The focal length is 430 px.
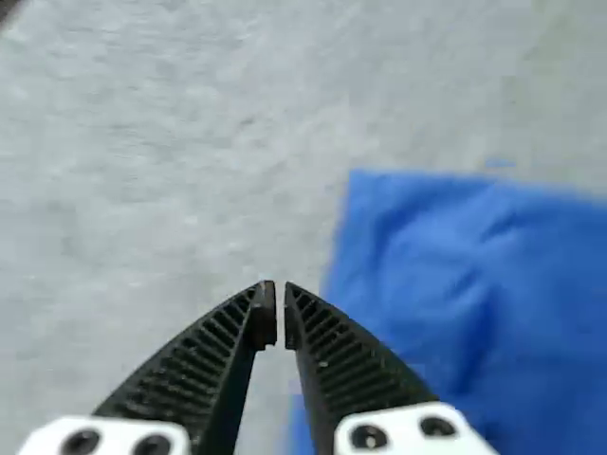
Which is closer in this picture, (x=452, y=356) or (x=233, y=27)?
(x=452, y=356)

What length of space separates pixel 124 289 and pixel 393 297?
0.148m

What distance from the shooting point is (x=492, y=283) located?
8.35 inches

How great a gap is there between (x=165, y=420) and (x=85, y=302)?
19.2 cm

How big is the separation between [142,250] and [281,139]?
0.105 m

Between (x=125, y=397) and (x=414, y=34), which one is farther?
(x=414, y=34)

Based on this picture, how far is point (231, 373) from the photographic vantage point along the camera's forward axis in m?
0.094

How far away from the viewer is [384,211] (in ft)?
0.775

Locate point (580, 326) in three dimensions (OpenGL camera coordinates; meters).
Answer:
(0.133, -0.048, -0.200)

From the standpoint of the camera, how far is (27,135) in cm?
30.0

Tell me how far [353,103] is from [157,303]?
0.538ft

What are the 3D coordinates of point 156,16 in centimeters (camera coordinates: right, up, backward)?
(-10.1, 15.2, -32.1)

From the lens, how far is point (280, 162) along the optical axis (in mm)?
256

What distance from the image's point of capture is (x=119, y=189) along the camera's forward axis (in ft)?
0.887

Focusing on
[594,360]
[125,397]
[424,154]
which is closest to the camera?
[125,397]

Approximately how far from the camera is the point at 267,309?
0.117 metres

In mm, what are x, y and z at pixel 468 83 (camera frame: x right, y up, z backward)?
(106, 83, -261)

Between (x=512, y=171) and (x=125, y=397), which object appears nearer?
(x=125, y=397)

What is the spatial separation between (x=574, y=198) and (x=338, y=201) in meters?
0.121

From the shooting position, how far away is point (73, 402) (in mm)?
226

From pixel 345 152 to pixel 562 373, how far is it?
153mm

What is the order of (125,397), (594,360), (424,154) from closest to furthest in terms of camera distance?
(125,397), (594,360), (424,154)

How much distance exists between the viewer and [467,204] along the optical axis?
0.762 ft
